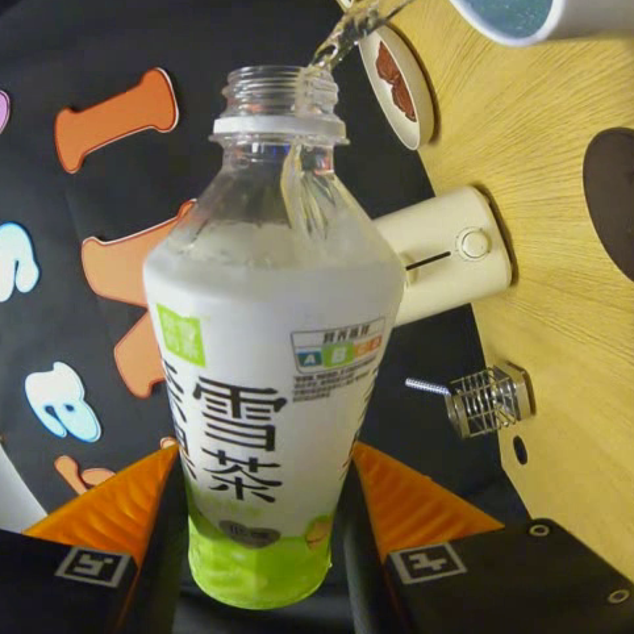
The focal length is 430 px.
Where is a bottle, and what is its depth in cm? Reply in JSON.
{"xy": [272, 329], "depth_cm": 7.6}
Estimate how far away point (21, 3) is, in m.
0.806
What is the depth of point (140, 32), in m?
0.718
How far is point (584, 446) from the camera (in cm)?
30.6
